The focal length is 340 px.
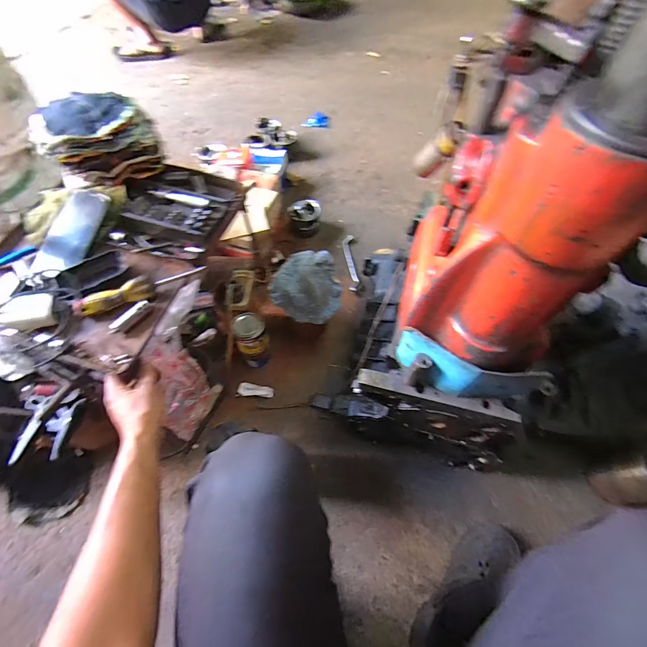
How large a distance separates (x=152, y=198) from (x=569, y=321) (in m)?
0.90

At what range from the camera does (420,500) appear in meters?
0.70

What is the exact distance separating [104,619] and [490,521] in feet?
2.16

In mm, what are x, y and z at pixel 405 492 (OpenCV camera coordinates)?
(171, 354, 705)

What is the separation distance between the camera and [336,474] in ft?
2.36

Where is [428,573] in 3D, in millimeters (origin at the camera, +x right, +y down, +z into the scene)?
(200, 474, 639)

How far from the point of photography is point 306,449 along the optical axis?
2.410 ft

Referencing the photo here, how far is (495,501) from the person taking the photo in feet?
2.26

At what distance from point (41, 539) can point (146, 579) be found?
54.5 cm

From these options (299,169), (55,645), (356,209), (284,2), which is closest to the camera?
(55,645)

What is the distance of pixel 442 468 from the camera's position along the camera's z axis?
0.72 meters

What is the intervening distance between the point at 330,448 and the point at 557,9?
2.402 ft

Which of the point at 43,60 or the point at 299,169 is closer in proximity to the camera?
the point at 299,169

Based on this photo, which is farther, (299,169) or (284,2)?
(284,2)

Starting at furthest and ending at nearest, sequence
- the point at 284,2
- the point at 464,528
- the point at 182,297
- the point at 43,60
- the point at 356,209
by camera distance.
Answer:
the point at 284,2 > the point at 43,60 > the point at 356,209 > the point at 182,297 > the point at 464,528

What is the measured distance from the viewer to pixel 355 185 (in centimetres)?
120.3

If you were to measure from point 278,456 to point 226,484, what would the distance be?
0.06 m

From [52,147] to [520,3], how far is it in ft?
2.16

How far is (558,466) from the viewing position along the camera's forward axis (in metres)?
0.71

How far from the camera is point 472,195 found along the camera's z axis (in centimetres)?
31.0

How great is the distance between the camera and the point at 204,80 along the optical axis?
1.62m

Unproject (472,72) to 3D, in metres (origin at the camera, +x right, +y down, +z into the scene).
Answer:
(0.158, -0.267, 0.357)
